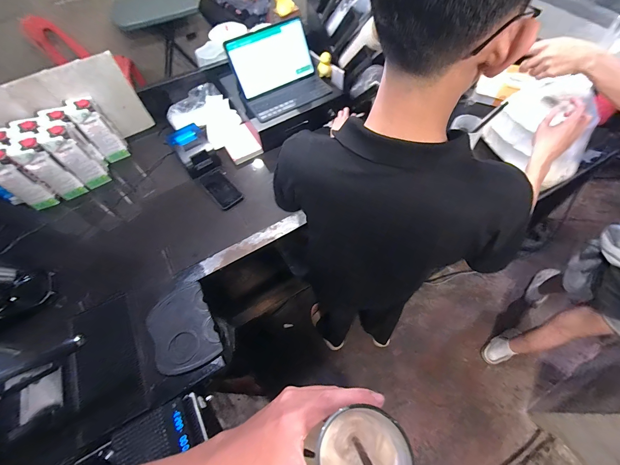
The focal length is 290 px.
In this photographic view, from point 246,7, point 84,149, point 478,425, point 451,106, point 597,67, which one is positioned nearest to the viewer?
point 451,106

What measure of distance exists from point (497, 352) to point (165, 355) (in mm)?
1448

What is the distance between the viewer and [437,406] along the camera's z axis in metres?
1.278

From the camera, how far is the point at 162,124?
1.102m

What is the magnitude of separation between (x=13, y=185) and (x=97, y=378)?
612 mm

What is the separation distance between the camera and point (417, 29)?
0.276 meters

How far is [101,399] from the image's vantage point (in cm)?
65.4

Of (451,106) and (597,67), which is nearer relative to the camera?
(451,106)

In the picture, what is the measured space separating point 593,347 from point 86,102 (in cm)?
231.9

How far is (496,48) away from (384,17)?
127 mm

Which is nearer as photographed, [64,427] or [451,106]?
[451,106]

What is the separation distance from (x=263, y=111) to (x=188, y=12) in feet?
6.230

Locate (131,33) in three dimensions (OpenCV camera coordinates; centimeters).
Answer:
(-121.4, -135.2, 196.2)

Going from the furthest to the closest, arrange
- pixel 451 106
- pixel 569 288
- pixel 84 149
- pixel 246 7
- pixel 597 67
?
pixel 246 7, pixel 569 288, pixel 84 149, pixel 597 67, pixel 451 106

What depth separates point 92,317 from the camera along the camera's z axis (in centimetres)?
73.6

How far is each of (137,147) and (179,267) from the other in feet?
1.749

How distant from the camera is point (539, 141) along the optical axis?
63.1 cm

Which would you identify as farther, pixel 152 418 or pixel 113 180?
pixel 113 180

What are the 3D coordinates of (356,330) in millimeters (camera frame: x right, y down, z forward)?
(246, 517, 1511)

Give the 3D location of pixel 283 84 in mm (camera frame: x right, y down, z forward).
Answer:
(-92, -517, 1007)

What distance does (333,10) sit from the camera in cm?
92.2

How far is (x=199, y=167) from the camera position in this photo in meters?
0.940

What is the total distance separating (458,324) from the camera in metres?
1.591
